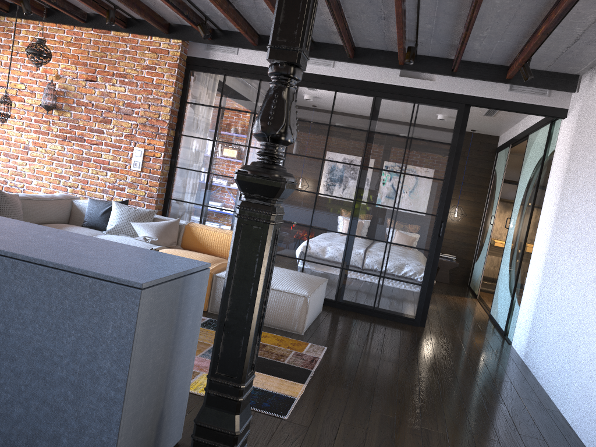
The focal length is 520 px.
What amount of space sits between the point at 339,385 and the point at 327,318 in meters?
1.72

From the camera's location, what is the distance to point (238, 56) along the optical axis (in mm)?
5729

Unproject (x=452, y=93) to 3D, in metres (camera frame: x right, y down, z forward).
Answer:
(1.58, -1.36, 5.28)

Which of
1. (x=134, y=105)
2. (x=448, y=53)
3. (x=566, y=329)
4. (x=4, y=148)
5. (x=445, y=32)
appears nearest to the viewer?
(x=566, y=329)

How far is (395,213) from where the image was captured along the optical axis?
18.0 ft

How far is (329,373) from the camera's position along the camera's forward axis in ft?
11.8

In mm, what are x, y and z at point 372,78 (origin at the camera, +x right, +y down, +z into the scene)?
(787, -1558, 5434)

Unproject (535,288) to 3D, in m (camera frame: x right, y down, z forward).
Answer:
(2.28, 0.60, 4.95)

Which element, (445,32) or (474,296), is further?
(474,296)

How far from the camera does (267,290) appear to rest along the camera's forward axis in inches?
80.3

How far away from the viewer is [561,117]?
5.07 m

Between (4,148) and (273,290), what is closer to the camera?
(273,290)

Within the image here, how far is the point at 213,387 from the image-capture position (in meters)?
1.98

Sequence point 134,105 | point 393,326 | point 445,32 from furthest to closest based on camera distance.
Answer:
1. point 134,105
2. point 393,326
3. point 445,32

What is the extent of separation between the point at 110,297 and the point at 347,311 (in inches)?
160

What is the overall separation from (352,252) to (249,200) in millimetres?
3767

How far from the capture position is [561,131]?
5.16 metres

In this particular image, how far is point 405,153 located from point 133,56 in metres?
3.22

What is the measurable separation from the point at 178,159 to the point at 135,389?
445 centimetres

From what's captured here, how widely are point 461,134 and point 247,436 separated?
4178 mm

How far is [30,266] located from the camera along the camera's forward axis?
1.80 meters

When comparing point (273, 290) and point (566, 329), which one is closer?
point (566, 329)

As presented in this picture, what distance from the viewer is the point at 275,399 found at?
9.80ft
